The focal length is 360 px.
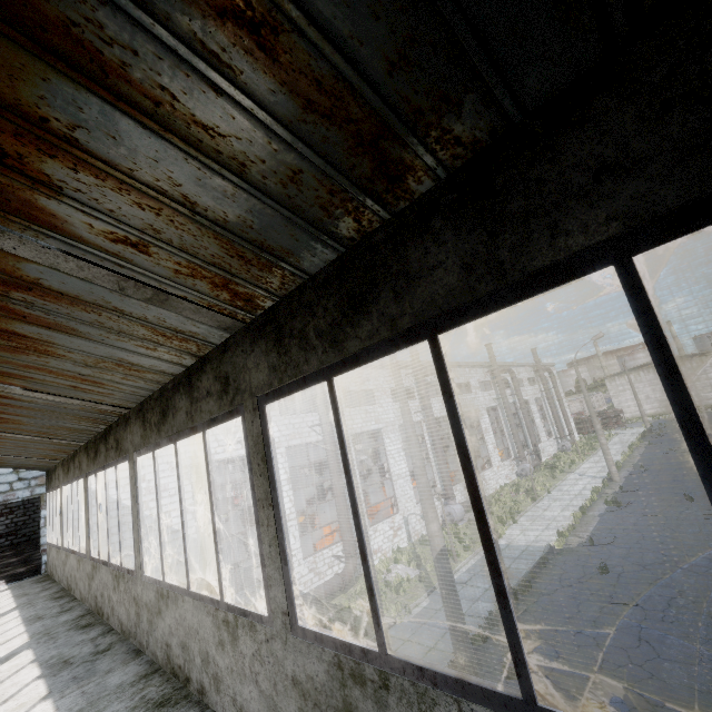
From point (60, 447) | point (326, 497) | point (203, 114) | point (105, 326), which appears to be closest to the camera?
point (203, 114)

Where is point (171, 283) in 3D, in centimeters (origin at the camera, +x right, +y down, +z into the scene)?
(-118, -47, 228)

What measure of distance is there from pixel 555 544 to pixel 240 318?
1894 cm

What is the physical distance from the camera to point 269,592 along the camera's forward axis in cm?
241

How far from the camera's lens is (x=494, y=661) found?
9.77 meters

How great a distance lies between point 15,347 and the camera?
3.16 m

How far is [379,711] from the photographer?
1735 millimetres

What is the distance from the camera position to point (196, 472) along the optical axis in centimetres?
3136

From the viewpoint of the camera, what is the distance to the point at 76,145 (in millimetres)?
1449

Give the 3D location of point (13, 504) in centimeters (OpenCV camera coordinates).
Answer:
(-2219, 963, 2309)

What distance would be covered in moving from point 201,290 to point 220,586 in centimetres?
239

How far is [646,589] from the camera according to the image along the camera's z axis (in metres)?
11.6

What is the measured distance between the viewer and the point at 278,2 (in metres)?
1.05

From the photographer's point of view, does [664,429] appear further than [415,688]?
Yes

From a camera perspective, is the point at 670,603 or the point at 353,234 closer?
the point at 353,234

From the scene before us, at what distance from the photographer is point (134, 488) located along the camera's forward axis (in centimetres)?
462

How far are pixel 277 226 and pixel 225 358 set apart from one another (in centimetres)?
145

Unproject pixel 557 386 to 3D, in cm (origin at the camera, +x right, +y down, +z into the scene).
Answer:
(2678, 406, 4722)

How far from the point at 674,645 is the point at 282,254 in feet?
44.1

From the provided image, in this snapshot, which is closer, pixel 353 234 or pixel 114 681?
pixel 353 234

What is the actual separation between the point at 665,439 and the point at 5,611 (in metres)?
48.7

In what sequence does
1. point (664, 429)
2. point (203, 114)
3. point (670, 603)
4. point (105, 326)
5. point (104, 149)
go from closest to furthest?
point (203, 114) < point (104, 149) < point (105, 326) < point (670, 603) < point (664, 429)

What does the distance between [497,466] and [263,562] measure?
33.1m
